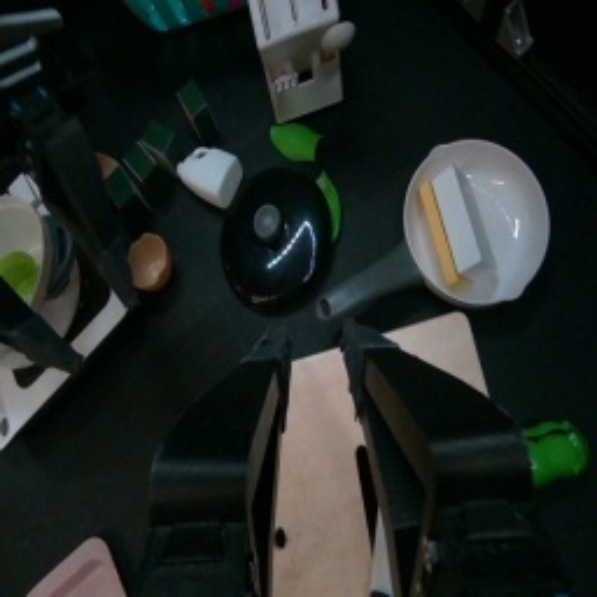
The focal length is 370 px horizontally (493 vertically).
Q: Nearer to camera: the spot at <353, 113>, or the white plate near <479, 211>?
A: That would be the white plate near <479, 211>.
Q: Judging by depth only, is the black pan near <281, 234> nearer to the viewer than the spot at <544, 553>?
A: No
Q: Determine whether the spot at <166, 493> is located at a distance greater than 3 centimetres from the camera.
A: Yes
